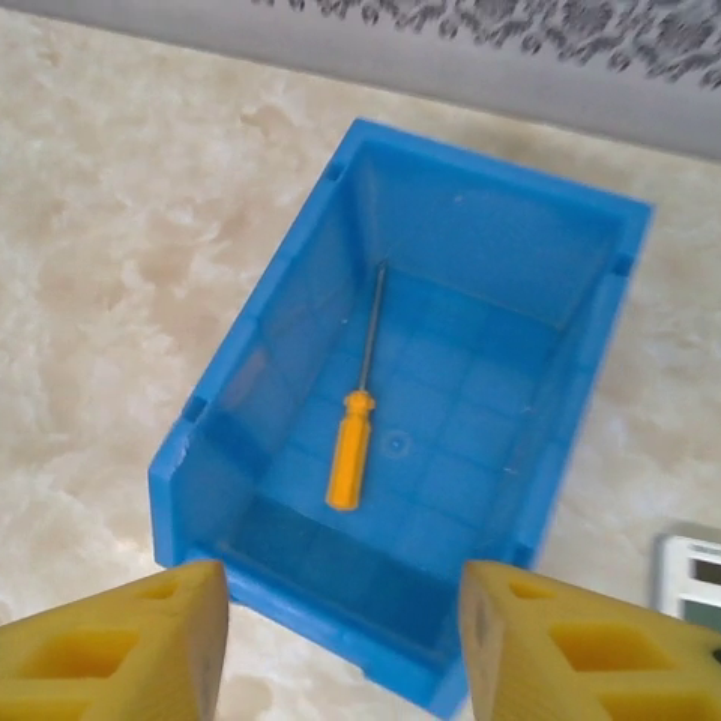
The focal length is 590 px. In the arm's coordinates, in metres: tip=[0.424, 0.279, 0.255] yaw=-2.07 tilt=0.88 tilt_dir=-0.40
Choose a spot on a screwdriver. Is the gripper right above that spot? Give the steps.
Screwdriver: pixel (356, 427)
Going straight down, the gripper lands at: (391, 621)
Error right in the image: about -0.015 m
Error up in the image: about 0.101 m
Image right, in the arm's axes = (cos(yaw), sin(yaw)) = (cos(-2.07), sin(-2.07)) = (-0.479, -0.878)
Image up, in the arm's axes = (-sin(yaw), cos(yaw)) = (0.878, -0.479)
Move = error right * image right + error up * image up = -0.015 * (-0.479, -0.878) + 0.101 * (0.878, -0.479) = (0.096, -0.035) m
Target = tip + move = (0.424, 0.279) + (0.096, -0.035) = (0.520, 0.244) m
Length of the move = sqrt(0.096^2 + (-0.035)^2) = 0.102 m
Lined up (within 0.02 m)? 0.102 >= 0.02, so no
